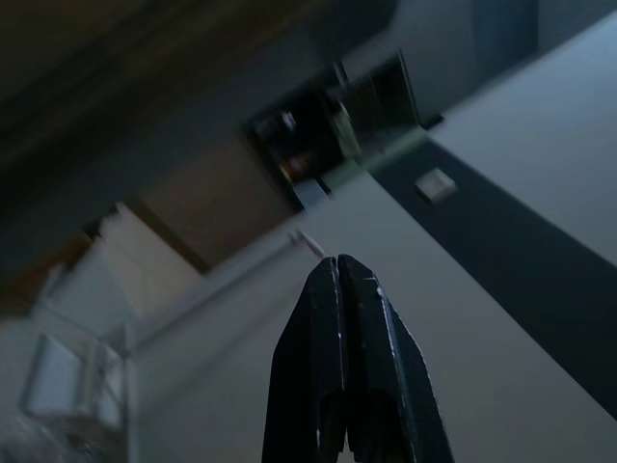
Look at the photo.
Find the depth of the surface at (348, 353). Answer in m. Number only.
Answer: 0.077
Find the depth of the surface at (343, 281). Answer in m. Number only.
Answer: 0.095
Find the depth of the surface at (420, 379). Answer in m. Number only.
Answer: 0.073
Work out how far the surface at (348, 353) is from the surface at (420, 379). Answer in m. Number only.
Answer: 0.014
